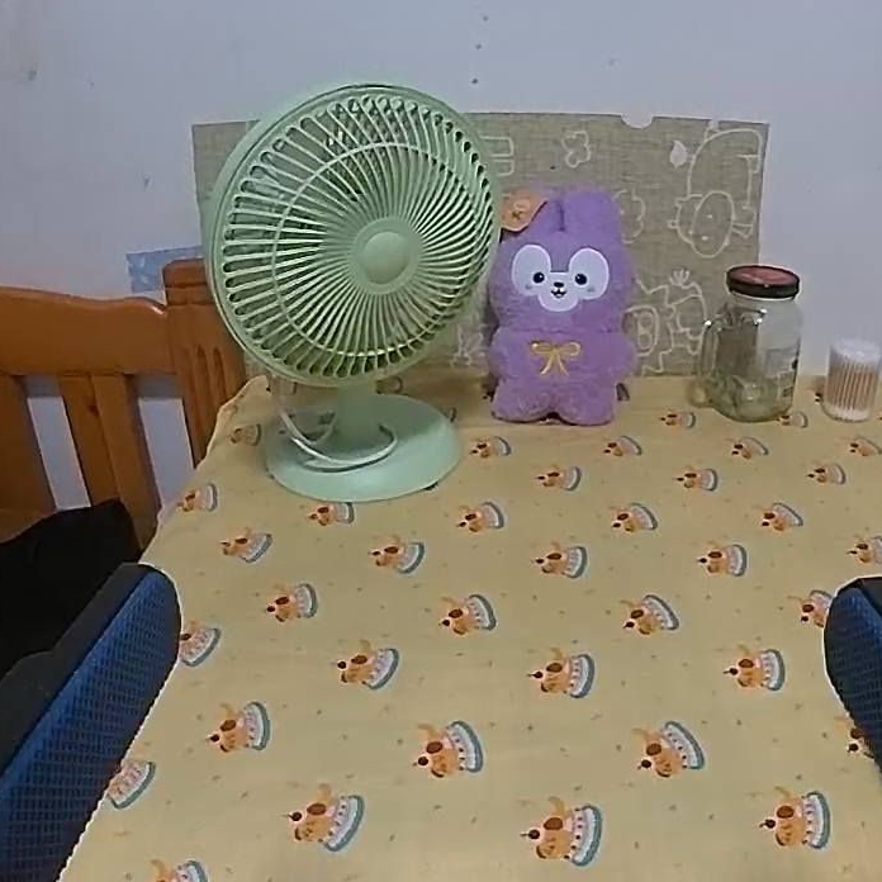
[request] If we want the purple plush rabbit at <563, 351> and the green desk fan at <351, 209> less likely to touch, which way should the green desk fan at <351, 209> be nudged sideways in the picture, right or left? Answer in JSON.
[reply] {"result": "left"}
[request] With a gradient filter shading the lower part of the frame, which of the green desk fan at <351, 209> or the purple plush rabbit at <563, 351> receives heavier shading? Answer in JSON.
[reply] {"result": "the purple plush rabbit"}
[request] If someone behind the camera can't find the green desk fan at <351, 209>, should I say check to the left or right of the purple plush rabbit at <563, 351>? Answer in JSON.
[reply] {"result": "left"}
